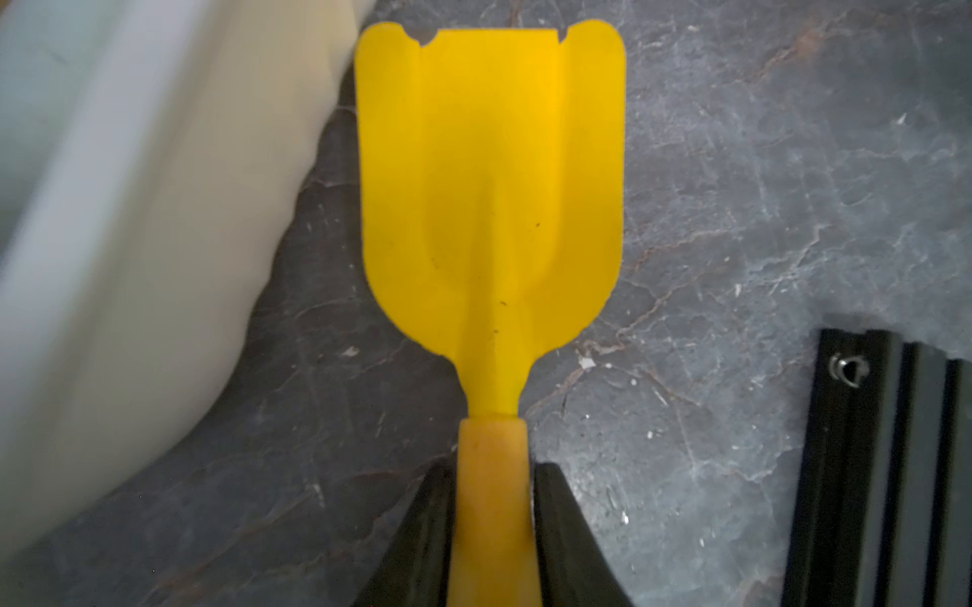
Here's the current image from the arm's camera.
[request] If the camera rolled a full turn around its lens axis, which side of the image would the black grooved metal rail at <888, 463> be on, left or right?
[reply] Right
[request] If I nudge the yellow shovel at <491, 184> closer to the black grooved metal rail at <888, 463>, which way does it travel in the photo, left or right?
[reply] Right
